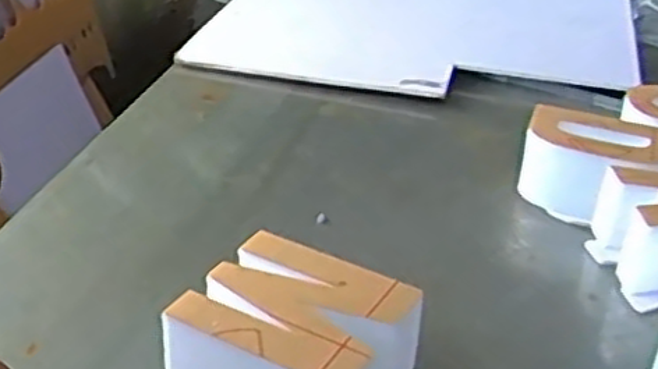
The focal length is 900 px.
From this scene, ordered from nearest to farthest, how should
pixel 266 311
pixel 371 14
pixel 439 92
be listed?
pixel 266 311
pixel 439 92
pixel 371 14

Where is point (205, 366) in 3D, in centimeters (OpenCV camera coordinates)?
(-4.9, 7.3, 36.4)

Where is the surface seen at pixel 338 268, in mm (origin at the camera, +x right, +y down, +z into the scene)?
(4, 36, 390)

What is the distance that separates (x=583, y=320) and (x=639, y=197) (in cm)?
7.3

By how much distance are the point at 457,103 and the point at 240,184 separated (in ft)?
0.668

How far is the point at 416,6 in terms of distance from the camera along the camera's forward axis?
1224 mm

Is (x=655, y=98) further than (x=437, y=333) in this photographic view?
Yes

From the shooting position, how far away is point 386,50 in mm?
1299

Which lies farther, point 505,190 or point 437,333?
point 505,190

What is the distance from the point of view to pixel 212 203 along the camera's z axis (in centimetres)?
50.8

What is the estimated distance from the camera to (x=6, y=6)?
5.294 ft

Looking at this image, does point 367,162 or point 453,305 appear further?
point 367,162

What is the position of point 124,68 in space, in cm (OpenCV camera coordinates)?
(-45.6, -25.9, 201.8)

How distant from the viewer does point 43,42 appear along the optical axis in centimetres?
175.5

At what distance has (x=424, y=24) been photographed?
47.84 inches

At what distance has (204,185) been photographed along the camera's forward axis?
0.522 metres

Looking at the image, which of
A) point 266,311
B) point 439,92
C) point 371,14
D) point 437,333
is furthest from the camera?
point 371,14

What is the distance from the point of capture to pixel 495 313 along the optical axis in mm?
447

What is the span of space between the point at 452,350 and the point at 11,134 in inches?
51.40

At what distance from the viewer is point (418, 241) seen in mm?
493

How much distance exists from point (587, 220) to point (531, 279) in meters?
0.057

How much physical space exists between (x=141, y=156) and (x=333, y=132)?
0.131 m

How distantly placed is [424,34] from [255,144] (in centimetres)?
68.3
